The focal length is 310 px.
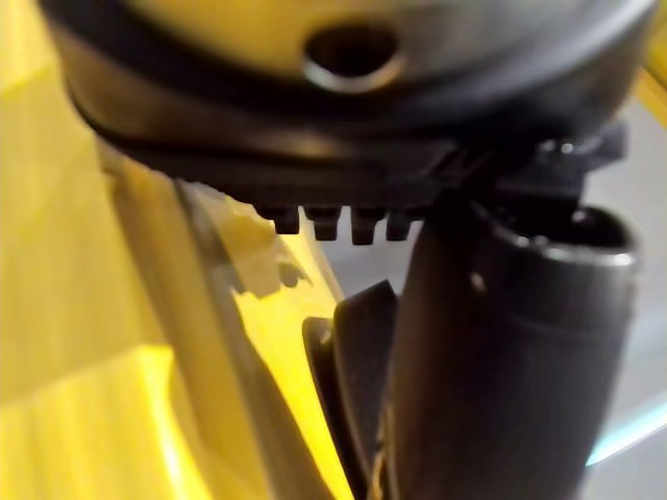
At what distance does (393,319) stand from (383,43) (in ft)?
0.250

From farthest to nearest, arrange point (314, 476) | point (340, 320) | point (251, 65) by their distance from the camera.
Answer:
point (340, 320)
point (314, 476)
point (251, 65)

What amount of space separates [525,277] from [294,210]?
7.2cm

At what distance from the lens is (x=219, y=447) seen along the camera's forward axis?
2.45 inches

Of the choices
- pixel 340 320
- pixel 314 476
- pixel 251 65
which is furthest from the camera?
pixel 340 320

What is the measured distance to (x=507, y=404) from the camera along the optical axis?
0.148 ft

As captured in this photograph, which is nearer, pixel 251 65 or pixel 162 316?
pixel 251 65

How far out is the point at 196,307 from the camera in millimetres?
80

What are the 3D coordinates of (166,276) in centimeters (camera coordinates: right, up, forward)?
(-5.3, -0.2, 9.2)

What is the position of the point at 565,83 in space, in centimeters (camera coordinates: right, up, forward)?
(2.7, 2.3, 3.8)

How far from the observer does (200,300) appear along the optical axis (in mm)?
82

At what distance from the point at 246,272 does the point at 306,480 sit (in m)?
0.060

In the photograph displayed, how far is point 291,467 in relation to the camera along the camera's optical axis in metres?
0.072

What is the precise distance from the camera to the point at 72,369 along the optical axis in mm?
60

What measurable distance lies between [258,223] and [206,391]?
0.070m

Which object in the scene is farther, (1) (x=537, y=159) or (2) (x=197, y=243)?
(2) (x=197, y=243)

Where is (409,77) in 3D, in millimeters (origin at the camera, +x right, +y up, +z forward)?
(8, 24, 38)

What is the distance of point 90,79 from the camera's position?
0.131ft

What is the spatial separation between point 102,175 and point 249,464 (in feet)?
0.314

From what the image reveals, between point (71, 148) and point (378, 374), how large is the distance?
0.127m

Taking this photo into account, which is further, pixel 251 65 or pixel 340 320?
pixel 340 320

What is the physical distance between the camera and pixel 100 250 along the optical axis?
8.9 centimetres

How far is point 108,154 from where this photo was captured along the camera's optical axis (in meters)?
0.102
